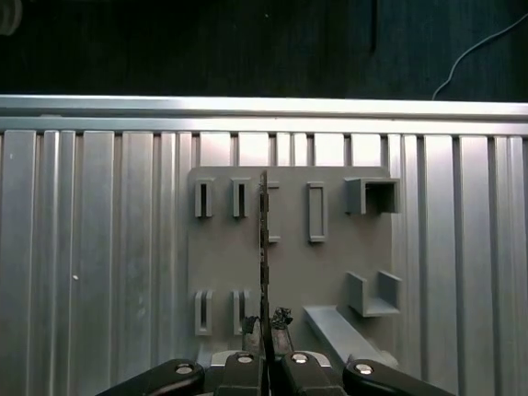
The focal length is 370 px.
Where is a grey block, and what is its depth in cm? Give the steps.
Location: (377, 202)
Opposite edges: (347, 196), (398, 196)
Span in the image = 398 - 347 = 51 px
True span ≈ 4.7 cm
Distance = focal length * true span / span in the image = 370 * 4.7 / 51 = 34.1 cm
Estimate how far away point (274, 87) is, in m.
1.20
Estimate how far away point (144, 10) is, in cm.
118.7
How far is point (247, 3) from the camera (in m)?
1.21
